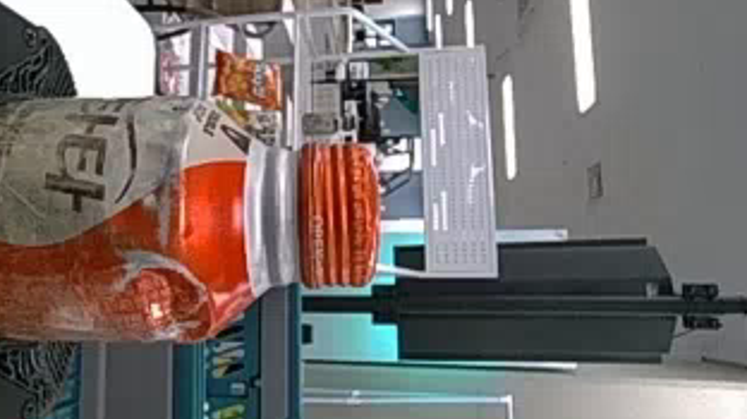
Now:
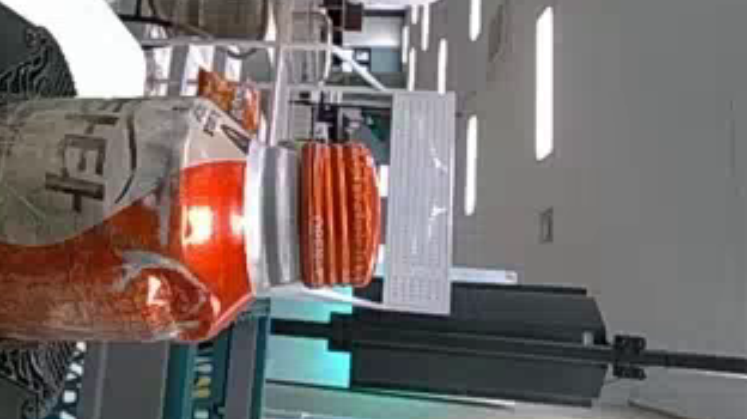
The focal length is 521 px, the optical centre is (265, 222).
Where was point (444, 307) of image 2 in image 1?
[491, 270]
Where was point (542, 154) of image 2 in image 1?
[584, 106]
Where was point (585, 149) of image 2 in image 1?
[632, 96]
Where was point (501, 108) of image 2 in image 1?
[537, 65]
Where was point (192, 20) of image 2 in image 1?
[206, 3]
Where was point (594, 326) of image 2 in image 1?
[659, 277]
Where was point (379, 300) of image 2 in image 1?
[422, 268]
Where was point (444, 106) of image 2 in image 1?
[474, 65]
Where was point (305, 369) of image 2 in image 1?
[350, 345]
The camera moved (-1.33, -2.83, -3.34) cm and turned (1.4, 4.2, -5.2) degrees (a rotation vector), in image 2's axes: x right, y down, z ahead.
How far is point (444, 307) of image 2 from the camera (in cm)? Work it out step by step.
Same point in image 1: (491, 270)
Lens distortion: small
Without the rotation = (491, 270) rotated by (-1.4, -4.2, 5.2) degrees = (442, 299)
Disparity in y = 299 - 307 = -8 px, too small to triangulate
Depth ~ 150.7 cm
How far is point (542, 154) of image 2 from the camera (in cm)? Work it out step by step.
Same point in image 1: (584, 106)
Lens distortion: small
Without the rotation = (584, 106) rotated by (-1.4, -4.2, 5.2) degrees = (541, 150)
Disparity in y = 150 - 154 = -4 px, too small to triangulate
Depth ~ 421.5 cm
